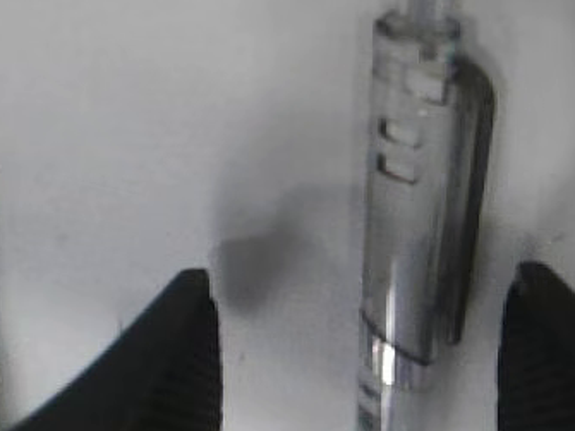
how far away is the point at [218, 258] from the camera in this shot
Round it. 13 cm.
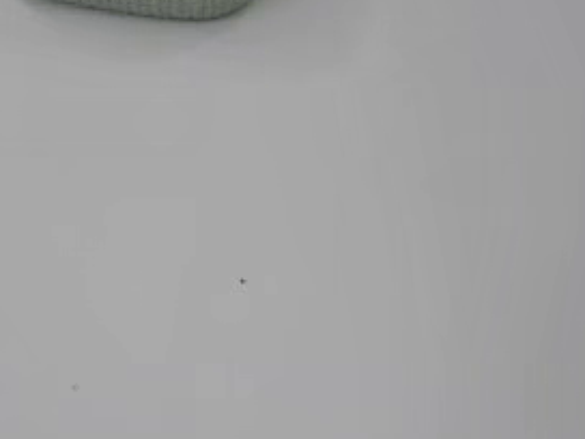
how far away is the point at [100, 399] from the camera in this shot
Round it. 38 cm.
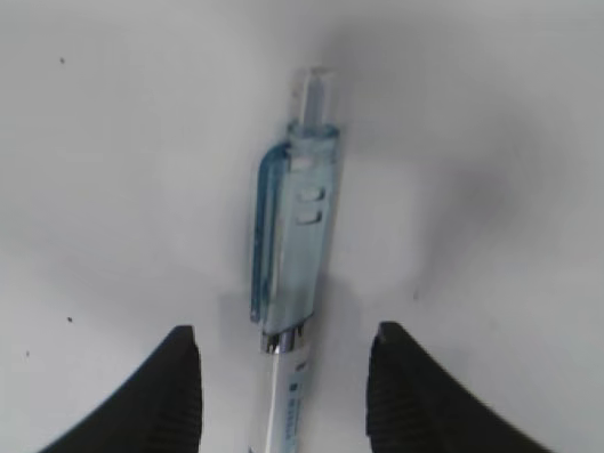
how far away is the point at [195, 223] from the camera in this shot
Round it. 13 cm.
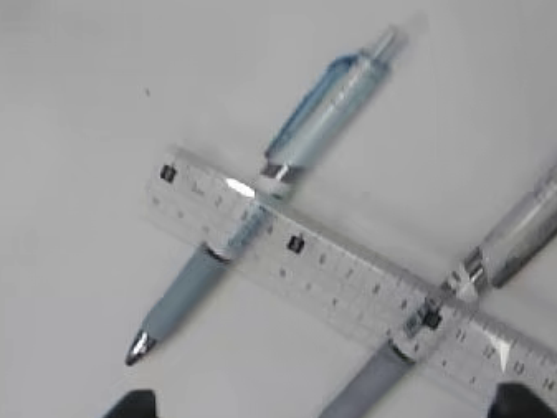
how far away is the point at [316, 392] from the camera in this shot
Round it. 28 cm.
